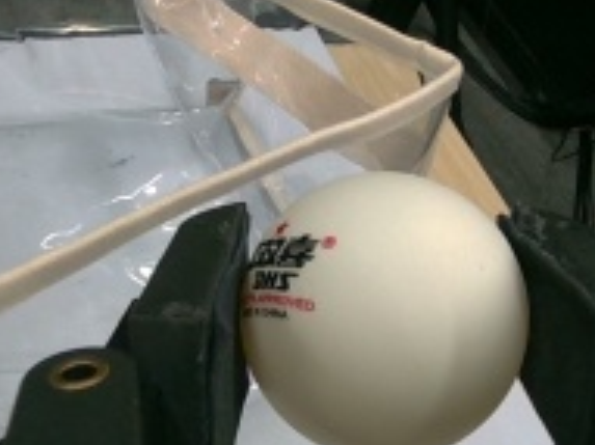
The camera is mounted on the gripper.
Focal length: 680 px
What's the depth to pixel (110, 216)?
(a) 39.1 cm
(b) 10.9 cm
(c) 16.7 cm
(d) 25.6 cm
(a)
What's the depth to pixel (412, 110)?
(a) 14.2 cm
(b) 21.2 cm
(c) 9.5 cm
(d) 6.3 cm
(b)
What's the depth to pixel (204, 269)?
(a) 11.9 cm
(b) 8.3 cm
(b)
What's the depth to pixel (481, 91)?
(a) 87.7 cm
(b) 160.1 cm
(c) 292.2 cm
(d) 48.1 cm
(b)
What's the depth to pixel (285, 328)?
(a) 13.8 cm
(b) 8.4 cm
(b)
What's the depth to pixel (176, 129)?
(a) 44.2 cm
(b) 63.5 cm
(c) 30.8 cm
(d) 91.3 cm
(a)
